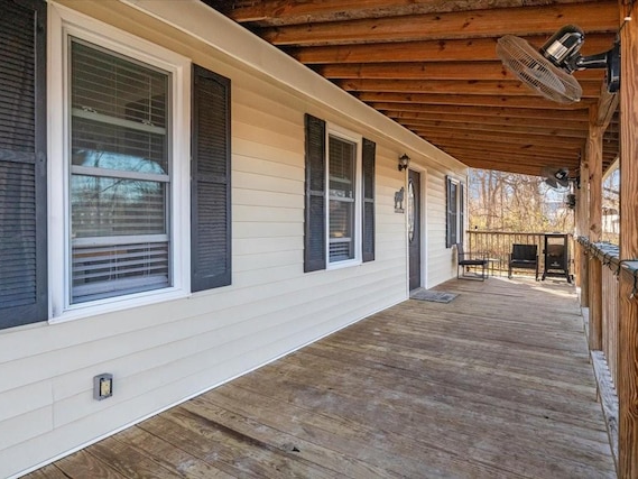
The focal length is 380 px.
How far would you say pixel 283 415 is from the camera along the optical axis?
2.46 metres

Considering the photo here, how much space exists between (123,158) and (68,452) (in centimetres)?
167

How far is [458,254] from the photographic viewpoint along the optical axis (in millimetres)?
8915

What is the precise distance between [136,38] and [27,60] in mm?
666

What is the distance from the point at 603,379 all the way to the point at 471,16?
2.57m

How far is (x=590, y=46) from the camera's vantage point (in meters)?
2.76

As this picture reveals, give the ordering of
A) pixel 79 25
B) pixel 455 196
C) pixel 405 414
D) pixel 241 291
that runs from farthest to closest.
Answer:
pixel 455 196
pixel 241 291
pixel 405 414
pixel 79 25

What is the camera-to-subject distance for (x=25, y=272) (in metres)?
1.84

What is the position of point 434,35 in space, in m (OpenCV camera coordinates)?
(0.79, -1.40, 2.64)

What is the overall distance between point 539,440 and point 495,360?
1.31m

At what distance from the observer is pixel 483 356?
3.60 meters

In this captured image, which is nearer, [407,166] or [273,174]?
[273,174]

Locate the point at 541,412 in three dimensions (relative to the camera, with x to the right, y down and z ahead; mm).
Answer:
(1452, 1129, 2544)

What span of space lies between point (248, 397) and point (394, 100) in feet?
10.9

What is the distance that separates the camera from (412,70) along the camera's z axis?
134 inches

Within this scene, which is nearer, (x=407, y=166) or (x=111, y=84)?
(x=111, y=84)

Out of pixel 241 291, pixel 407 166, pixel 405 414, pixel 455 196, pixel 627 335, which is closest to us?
pixel 627 335

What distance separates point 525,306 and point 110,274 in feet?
18.3

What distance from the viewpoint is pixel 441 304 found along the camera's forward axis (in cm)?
587

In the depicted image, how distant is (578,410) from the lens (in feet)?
8.45

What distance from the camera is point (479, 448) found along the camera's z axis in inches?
84.2

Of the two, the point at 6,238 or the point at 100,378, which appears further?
the point at 100,378

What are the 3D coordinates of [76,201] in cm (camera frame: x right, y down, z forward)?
(-134, -21, 210)
